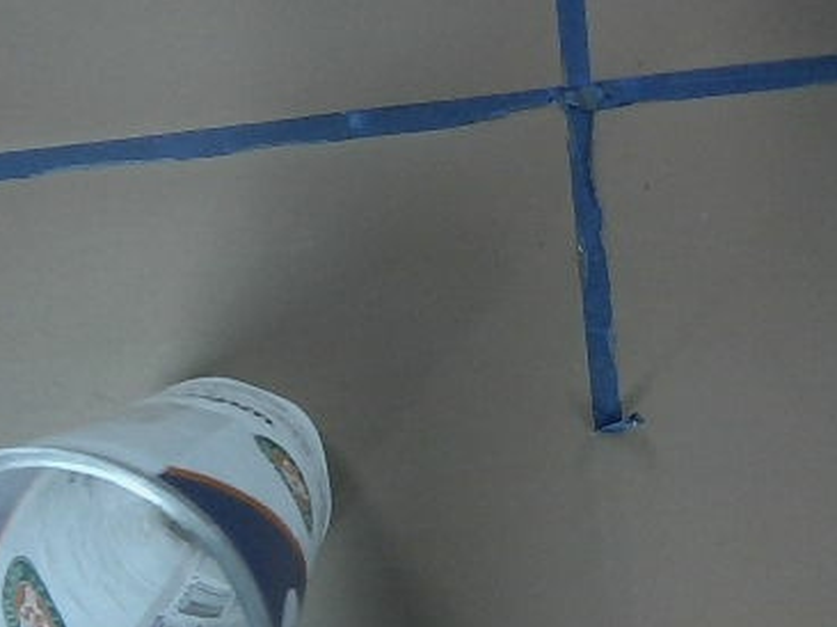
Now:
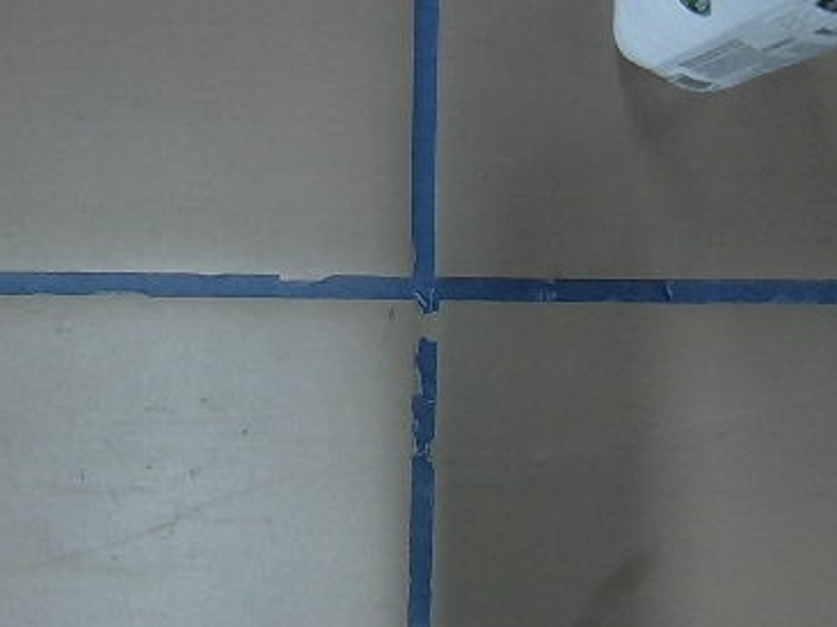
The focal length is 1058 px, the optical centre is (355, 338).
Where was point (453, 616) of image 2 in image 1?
out of view
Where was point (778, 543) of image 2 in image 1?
out of view
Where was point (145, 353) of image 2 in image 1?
out of view
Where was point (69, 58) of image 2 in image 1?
out of view
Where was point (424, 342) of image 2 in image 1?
out of view
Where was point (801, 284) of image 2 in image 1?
out of view
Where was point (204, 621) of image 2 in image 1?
out of view
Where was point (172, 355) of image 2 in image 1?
out of view
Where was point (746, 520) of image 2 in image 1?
out of view
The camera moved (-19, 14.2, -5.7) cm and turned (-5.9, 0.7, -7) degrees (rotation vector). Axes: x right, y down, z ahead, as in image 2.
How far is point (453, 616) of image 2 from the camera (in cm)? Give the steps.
Same point in image 1: out of view, so can't triangulate
Depth by eye ≈ 47.5 cm
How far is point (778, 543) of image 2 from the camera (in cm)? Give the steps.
Same point in image 1: out of view, so can't triangulate
Depth by eye ≈ 46.6 cm
